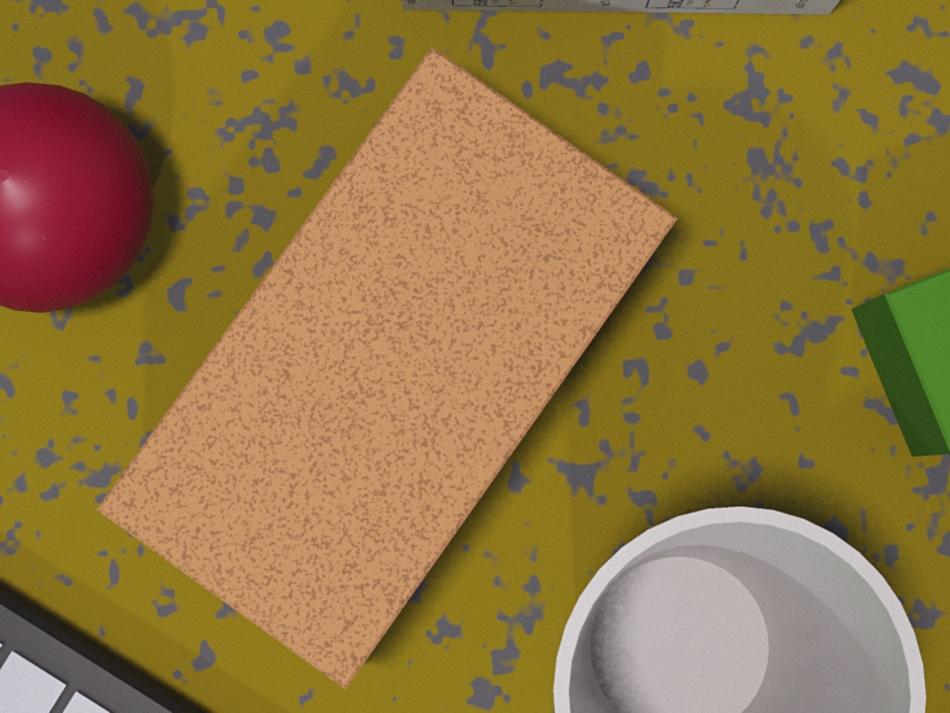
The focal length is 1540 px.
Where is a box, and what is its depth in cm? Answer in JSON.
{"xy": [387, 367], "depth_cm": 35.6}
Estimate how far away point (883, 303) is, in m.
0.380
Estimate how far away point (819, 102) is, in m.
0.415
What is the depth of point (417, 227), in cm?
35.9
